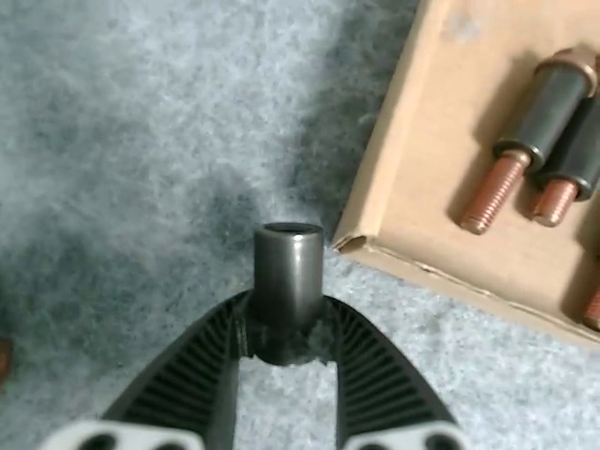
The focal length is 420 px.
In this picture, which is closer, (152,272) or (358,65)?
(152,272)

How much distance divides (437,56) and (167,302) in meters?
0.129

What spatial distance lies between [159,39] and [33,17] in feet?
0.141

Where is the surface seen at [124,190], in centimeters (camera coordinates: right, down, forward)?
(-6.0, -1.1, 13.6)

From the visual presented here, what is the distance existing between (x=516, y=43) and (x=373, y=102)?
0.062 metres

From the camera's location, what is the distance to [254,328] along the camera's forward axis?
0.346ft

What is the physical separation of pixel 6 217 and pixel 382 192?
0.115 m

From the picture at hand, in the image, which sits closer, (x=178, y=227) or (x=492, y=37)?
(x=178, y=227)

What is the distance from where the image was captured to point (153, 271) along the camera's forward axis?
133 mm

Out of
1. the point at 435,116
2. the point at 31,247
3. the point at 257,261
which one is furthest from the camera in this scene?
the point at 435,116

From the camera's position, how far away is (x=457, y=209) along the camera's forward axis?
147 mm

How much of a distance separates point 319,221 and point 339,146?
0.028 metres

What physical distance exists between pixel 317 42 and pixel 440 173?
0.215 feet

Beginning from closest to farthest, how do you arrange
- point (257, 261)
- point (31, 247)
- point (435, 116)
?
1. point (257, 261)
2. point (31, 247)
3. point (435, 116)

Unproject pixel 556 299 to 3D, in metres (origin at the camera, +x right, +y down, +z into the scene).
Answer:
(0.084, 0.025, 0.145)

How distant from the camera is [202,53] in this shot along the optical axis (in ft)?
0.487

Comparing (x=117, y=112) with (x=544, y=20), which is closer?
(x=117, y=112)

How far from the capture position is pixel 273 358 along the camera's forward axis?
4.11 inches

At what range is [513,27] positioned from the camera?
0.537 feet

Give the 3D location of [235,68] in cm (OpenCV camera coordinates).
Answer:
(-2.6, -5.5, 14.9)

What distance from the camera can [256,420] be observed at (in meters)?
0.130

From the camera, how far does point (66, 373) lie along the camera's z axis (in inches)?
4.95

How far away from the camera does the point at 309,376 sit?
13.4 centimetres
